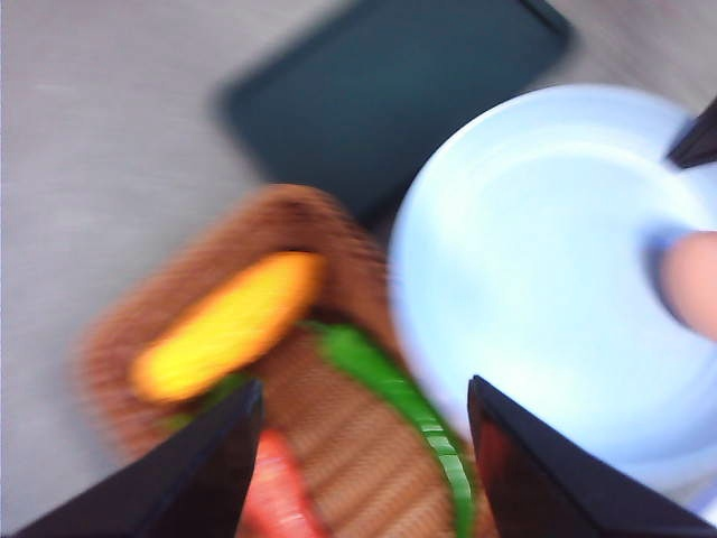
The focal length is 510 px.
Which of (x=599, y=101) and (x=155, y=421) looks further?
(x=155, y=421)

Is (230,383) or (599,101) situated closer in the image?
(599,101)

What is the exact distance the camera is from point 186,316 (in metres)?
0.367

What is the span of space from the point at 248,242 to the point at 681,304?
260mm

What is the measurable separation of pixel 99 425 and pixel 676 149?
0.413m

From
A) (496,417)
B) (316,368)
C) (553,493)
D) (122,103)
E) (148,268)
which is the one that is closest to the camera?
(553,493)

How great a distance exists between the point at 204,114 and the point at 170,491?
42.5 centimetres

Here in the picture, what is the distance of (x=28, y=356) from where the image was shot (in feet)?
1.317

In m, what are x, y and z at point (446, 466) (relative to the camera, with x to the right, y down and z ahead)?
(0.046, 0.125, 0.320)

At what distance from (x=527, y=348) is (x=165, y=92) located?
0.391 meters

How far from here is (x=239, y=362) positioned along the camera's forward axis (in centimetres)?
33.7

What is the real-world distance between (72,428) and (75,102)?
0.945ft

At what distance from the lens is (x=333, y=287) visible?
37.8 cm

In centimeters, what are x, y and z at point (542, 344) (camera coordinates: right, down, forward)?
(8.1, 3.6, 24.3)

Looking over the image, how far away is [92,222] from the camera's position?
1.413ft

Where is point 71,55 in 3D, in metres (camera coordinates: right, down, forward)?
(-0.285, -0.201, 0.482)

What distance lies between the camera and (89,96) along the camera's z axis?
0.467 meters

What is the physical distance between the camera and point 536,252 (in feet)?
0.830

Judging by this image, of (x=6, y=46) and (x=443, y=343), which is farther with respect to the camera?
(x=6, y=46)

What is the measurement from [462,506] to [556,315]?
0.148m

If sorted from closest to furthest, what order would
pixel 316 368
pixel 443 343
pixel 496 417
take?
pixel 496 417 → pixel 443 343 → pixel 316 368

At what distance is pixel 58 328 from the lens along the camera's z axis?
1.332 feet

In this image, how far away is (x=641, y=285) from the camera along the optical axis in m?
0.246
